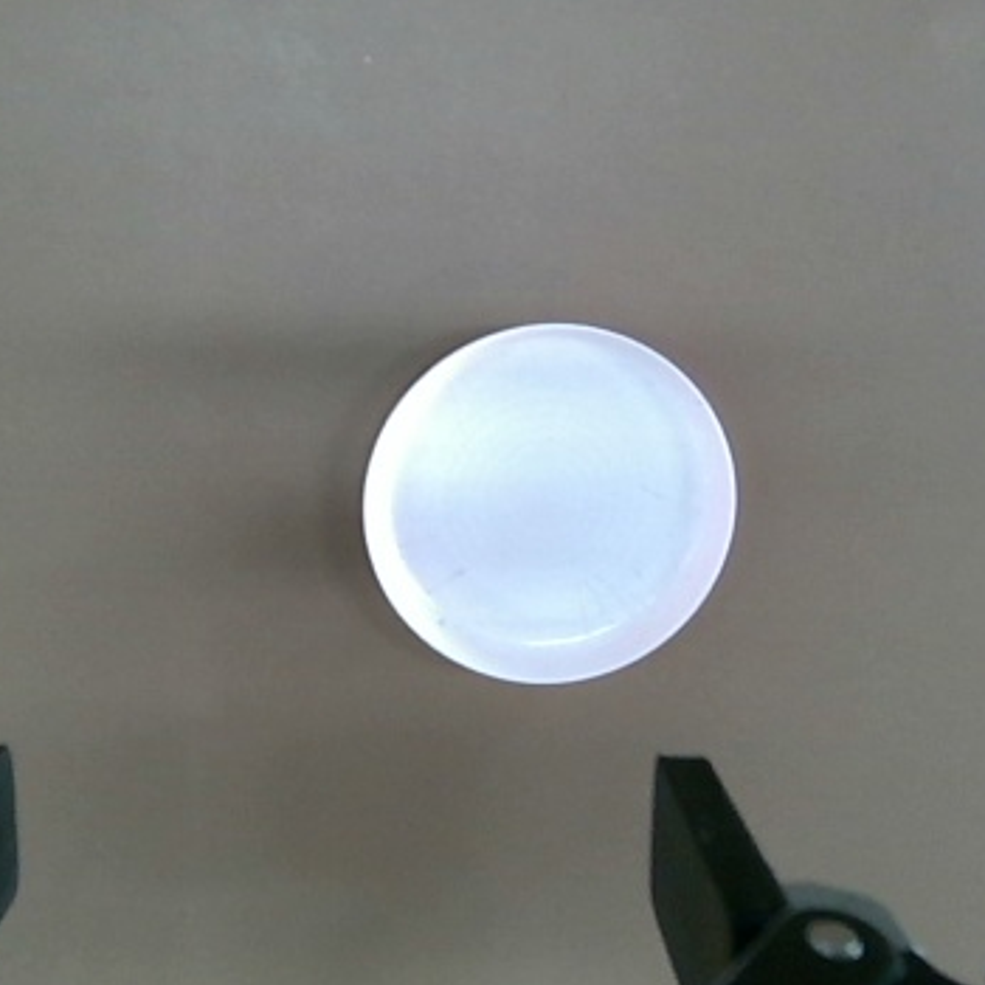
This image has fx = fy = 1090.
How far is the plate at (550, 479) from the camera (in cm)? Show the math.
Real span ≈ 18.5 cm
Edge pixels: (364, 503), (733, 503)
Span in the image = 733 - 364 = 369 px
Depth = focal length * real span / span in the image = 1090 * 18.5 / 369 = 54.6 cm
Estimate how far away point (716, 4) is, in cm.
51.7
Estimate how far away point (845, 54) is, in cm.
52.3
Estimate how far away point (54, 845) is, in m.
0.58
